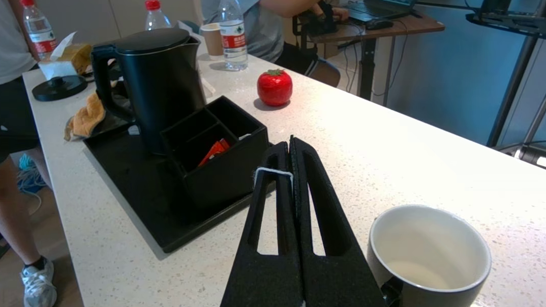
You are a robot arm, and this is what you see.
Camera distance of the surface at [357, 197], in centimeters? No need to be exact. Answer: 46 cm.
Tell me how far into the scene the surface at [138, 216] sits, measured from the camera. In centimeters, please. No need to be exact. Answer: 45 cm.
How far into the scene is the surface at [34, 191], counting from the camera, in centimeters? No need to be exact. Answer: 195 cm.
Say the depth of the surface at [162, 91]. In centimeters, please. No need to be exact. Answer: 53 cm.
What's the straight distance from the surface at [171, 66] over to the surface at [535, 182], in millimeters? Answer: 550 mm.
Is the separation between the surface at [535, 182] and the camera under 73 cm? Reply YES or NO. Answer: YES.
